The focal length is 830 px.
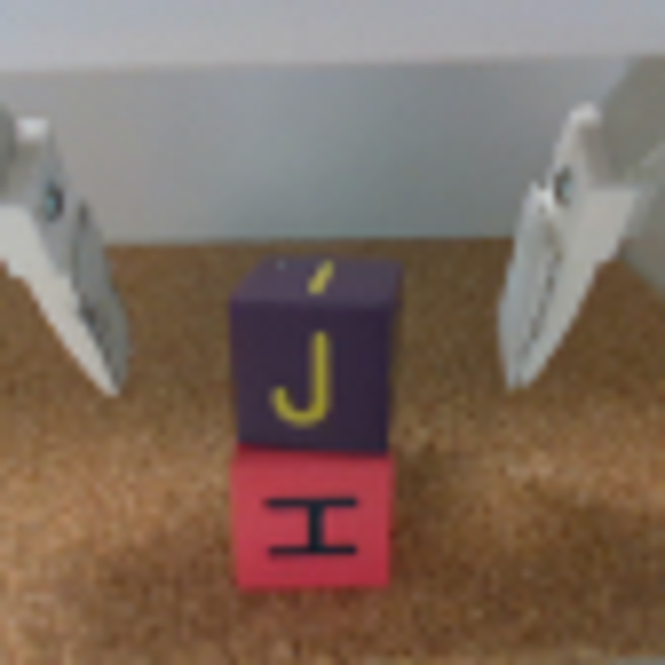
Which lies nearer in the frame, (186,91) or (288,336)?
(288,336)

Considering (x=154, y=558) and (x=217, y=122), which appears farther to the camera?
(x=217, y=122)

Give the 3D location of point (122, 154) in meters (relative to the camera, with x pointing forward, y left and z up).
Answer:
(0.435, 0.113, 0.093)

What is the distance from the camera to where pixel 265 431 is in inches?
7.10

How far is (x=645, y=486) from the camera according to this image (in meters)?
0.232

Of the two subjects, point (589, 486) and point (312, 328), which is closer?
point (312, 328)

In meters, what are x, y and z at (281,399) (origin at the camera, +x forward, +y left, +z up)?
(0.177, 0.013, -0.014)

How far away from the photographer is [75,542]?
210mm

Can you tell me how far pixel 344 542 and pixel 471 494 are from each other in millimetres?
54

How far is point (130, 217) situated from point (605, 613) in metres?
0.337

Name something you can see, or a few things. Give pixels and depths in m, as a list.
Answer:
- purple block (320, 352): 0.170 m
- red block (312, 526): 0.184 m

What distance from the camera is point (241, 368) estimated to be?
0.175m

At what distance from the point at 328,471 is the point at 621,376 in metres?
0.157

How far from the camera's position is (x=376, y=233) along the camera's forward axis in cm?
45.7

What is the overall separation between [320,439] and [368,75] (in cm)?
28.8

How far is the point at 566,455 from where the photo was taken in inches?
9.72

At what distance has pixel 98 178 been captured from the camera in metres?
0.439

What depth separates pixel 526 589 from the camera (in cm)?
19.3
